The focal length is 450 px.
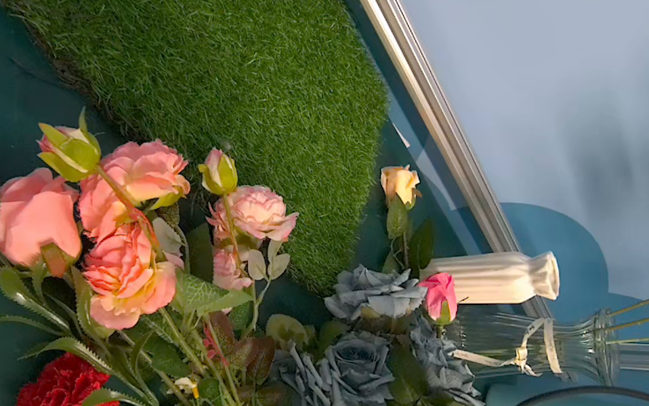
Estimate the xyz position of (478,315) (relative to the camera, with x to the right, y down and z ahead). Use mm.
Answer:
(210, 149, 648)

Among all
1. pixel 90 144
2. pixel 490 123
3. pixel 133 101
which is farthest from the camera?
pixel 490 123

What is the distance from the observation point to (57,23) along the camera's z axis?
291 millimetres

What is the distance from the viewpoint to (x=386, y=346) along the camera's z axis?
419 millimetres

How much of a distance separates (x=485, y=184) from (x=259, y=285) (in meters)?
0.385

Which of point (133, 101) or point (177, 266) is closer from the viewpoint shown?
point (177, 266)

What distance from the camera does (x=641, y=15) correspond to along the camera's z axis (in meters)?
0.483

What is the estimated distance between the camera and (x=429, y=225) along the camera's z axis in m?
0.595

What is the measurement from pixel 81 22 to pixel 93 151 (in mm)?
120

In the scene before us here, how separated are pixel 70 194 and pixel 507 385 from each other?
748 mm

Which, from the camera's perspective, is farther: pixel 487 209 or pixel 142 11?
pixel 487 209

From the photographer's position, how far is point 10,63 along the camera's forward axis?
0.273m

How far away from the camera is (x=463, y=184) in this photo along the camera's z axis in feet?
2.081

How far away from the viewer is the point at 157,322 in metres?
0.274

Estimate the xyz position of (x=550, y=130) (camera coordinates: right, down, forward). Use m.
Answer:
(0.282, -0.083, 0.607)

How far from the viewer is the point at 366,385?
40.1cm

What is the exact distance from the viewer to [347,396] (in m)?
0.395

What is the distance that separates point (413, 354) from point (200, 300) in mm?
217

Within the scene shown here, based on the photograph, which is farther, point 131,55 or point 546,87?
point 546,87

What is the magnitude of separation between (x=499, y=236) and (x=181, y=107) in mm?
520

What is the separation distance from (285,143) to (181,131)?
11.5 centimetres

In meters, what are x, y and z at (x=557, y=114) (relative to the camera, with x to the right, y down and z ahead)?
(0.280, -0.098, 0.587)

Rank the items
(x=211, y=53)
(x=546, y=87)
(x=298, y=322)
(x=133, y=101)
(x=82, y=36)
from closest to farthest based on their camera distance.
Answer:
(x=82, y=36), (x=133, y=101), (x=211, y=53), (x=298, y=322), (x=546, y=87)
